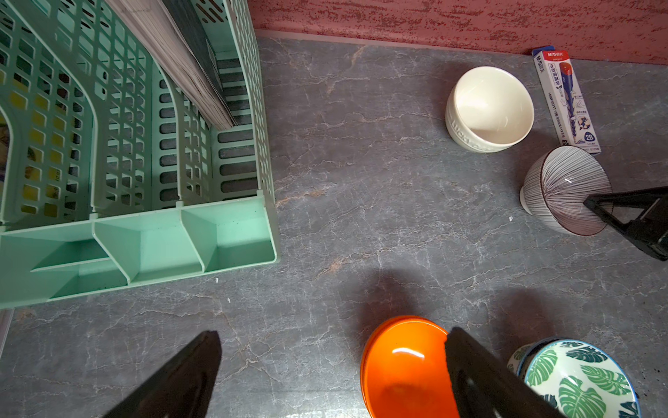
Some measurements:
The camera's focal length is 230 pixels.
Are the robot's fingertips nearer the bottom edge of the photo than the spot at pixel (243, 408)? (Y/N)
N
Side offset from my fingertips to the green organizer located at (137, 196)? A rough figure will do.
Left by 10 in
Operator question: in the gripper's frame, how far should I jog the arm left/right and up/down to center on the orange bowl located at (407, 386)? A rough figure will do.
Right by 3 in / down by 8 in
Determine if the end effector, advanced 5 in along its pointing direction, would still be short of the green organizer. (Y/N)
Y
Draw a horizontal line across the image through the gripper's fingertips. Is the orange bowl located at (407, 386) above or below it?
Below
